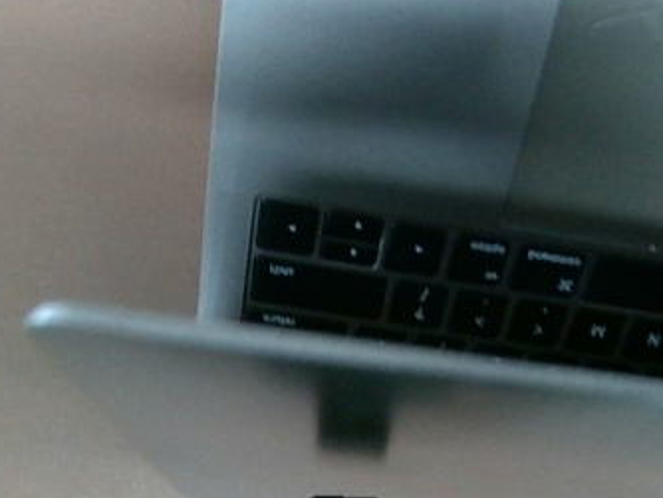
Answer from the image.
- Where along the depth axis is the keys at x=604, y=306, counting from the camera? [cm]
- 23.2 centimetres
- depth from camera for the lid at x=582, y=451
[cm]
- 18.5 centimetres
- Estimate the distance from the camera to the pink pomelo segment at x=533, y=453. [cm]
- not visible
